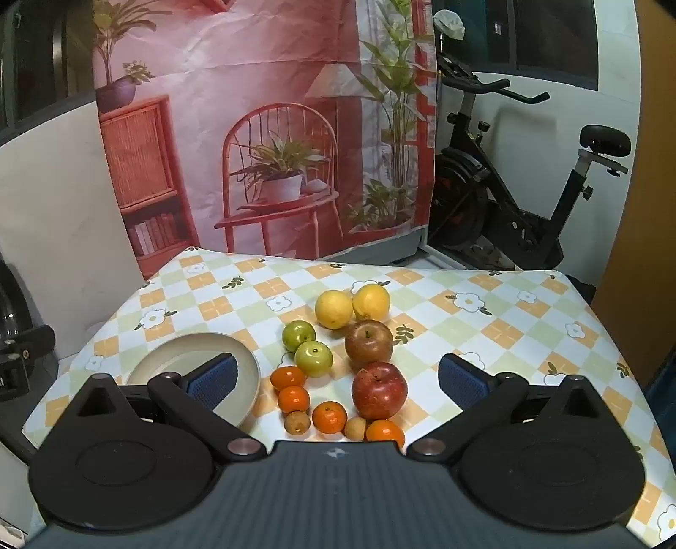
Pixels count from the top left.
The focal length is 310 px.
How far back from the lens is pixel [404, 93]? Report lengths in centimeters. No need to be exact. Return JSON.
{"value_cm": 109}
What is the distance between the camera and the checked floral tablecloth at [464, 338]? Report lengths in centimeters. No need to be exact. Return JSON.
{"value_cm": 44}
Find which of the empty beige plate at [249, 359] and pixel [336, 57] lies farther from the camera. Return JSON.
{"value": "pixel [336, 57]"}
Camera-to-checkered counter at [485, 330] range? Report lengths in centimeters. No need to be exact. Return JSON.
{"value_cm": 45}
Please tell me whether pixel [521, 140] or pixel [243, 260] is farther from the camera. Return JSON.
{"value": "pixel [521, 140]"}
Nearer to camera: pixel [272, 433], or pixel [115, 232]? Return JSON.
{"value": "pixel [272, 433]"}
Between the checkered counter at [485, 330] and the empty beige plate at [249, 359], what's the distance? Report lengths in centimeters. No need to be exact. Return JSON.
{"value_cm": 35}
Measure the straight-line distance from pixel [243, 260] to pixel [320, 114]. Report lengths in centimeters. No need to be exact. Return JSON.
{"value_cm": 61}
